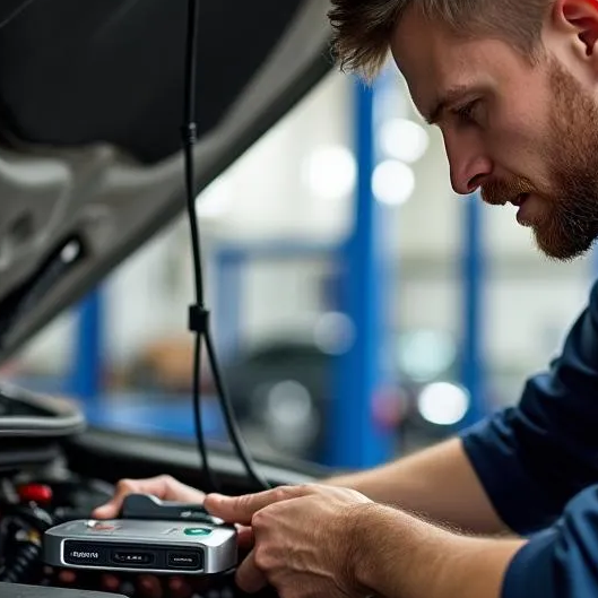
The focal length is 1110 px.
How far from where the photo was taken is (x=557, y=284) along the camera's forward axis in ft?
49.0

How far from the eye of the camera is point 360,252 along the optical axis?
4307 millimetres

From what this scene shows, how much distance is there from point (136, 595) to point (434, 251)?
14.3 meters

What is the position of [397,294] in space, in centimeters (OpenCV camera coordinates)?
(142, -7, 1587)

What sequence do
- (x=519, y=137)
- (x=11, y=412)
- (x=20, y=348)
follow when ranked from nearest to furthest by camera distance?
(x=519, y=137)
(x=11, y=412)
(x=20, y=348)

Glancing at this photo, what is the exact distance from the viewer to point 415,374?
39.1ft

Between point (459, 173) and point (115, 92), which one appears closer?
point (459, 173)

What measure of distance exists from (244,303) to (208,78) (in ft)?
42.4

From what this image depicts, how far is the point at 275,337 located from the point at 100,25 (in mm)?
10039

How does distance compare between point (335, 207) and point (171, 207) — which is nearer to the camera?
point (171, 207)

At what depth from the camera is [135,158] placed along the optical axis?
1.69 m

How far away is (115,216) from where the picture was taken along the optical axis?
5.91 feet

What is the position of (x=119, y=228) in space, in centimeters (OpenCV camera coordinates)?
(-29, -11, 182)

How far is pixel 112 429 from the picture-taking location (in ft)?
5.89

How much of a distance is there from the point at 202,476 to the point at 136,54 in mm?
547

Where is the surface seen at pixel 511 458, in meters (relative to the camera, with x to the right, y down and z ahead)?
(0.25, 0.19, 1.30)

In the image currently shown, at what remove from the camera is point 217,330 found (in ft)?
36.2

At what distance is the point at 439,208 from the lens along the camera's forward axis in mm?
15426

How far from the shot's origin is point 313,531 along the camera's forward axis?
0.93 m

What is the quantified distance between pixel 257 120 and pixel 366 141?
2.72m

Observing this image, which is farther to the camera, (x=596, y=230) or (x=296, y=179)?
(x=296, y=179)

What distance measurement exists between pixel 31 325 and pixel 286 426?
5.77 metres

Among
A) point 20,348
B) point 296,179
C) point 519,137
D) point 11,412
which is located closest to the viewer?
point 519,137
